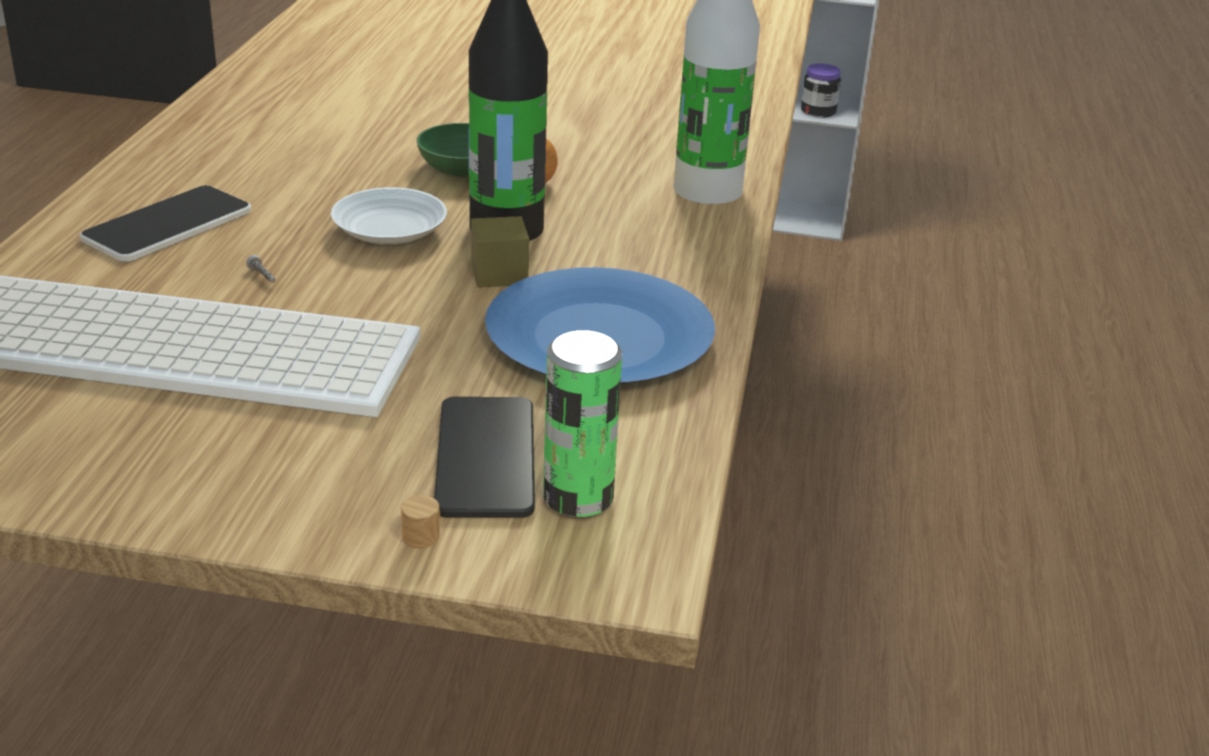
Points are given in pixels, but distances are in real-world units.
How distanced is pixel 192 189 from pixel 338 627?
77.7cm

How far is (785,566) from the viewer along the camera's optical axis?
7.139 feet

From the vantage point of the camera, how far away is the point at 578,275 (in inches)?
52.49

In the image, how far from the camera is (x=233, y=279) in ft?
4.36

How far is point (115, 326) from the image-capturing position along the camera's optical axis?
47.81 inches

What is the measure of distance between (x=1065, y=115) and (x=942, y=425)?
1681mm

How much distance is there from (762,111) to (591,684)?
80.3cm

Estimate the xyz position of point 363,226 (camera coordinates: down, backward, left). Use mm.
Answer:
(-153, -1427, 243)

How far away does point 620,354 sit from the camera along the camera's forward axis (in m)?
0.99

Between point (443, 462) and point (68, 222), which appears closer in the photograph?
point (443, 462)

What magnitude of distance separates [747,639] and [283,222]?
37.86 inches

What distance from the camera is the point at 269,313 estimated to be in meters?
1.25

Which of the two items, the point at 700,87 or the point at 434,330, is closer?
the point at 434,330

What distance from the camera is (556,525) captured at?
103.7cm

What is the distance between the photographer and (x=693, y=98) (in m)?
1.47

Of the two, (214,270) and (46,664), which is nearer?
(214,270)

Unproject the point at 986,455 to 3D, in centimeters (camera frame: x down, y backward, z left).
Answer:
(13.4, -245.7, -66.3)
